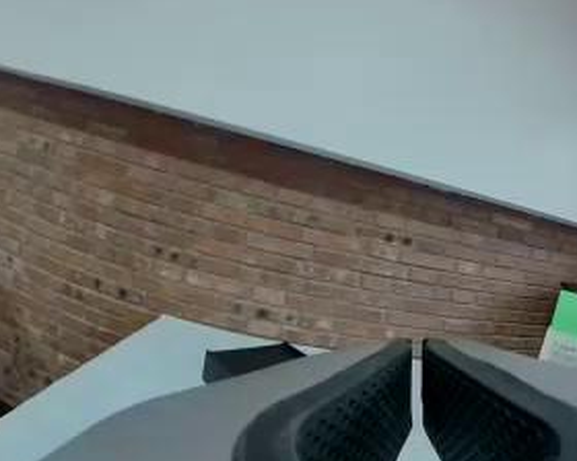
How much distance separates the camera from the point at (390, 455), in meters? 0.094 meters
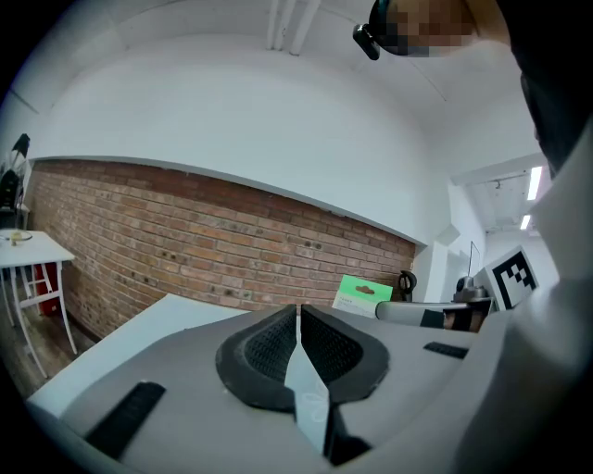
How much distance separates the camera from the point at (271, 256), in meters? 0.745 meters
